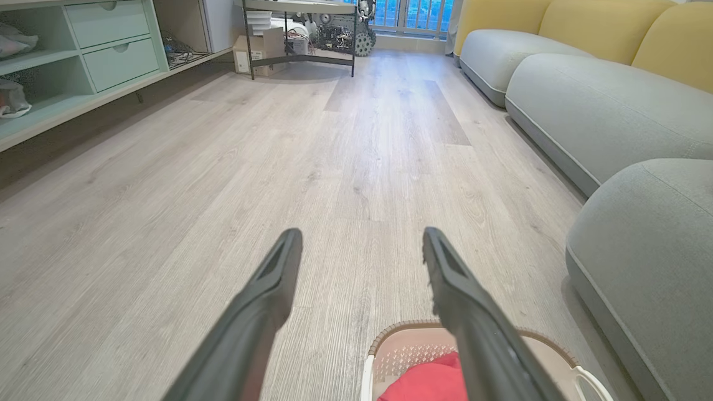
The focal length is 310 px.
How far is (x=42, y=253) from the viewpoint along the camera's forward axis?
74.5cm

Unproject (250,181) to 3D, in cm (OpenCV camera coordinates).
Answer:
(-35.8, -6.5, 103.8)

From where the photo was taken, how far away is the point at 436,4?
11.036 feet

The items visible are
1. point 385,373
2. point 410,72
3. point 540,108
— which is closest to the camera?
point 385,373

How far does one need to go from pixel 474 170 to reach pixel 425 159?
0.200 m

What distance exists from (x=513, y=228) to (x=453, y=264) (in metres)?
0.913

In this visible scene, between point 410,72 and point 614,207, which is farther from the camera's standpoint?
point 410,72

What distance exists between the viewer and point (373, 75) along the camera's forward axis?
237.3cm

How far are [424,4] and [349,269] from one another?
366.4 cm

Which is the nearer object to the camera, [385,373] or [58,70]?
[385,373]

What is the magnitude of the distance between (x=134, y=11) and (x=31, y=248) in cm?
100.4

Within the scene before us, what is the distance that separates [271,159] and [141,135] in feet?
1.995

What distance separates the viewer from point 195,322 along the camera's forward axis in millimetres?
610

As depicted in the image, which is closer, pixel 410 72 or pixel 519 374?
pixel 519 374

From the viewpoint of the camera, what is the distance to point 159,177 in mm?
1037

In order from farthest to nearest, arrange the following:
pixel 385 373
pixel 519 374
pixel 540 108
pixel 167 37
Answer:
pixel 167 37
pixel 540 108
pixel 385 373
pixel 519 374

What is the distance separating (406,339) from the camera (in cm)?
45.6

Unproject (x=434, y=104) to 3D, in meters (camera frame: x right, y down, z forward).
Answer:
(0.476, -0.590, 1.848)

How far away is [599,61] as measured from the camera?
1.339 m

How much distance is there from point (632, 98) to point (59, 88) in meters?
1.970

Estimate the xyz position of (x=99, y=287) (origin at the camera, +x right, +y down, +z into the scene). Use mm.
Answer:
(-564, 191, 669)

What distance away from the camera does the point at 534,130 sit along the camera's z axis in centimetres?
133.2

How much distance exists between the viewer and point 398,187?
41.28 inches
